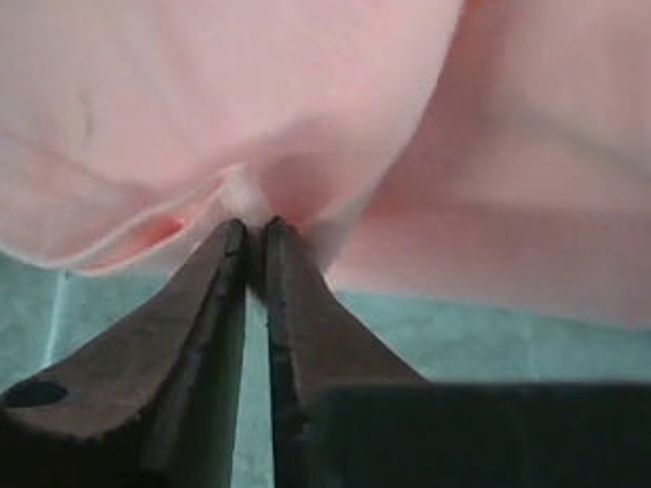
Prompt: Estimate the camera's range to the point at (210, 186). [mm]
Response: 171 mm

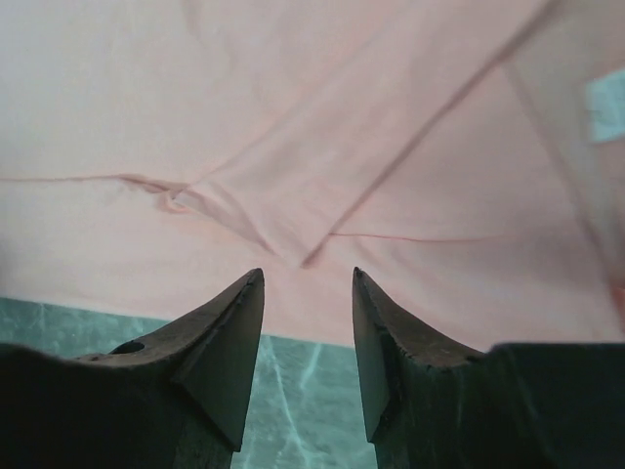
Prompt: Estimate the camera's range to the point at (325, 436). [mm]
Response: 276 mm

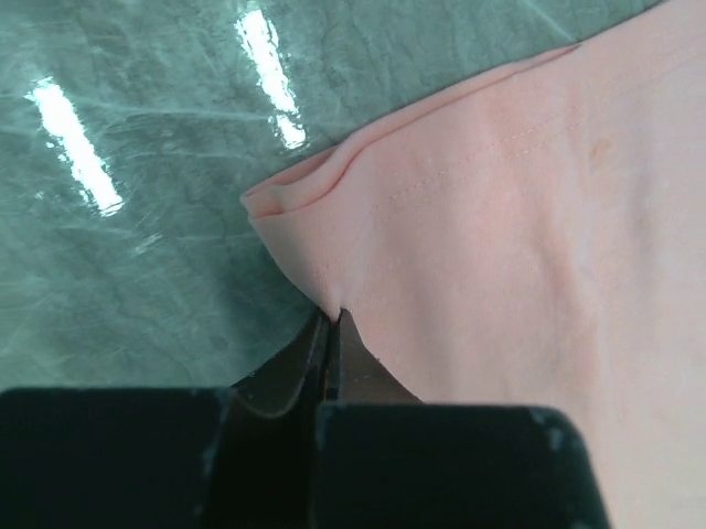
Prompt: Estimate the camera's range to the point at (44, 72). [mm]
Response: 112 mm

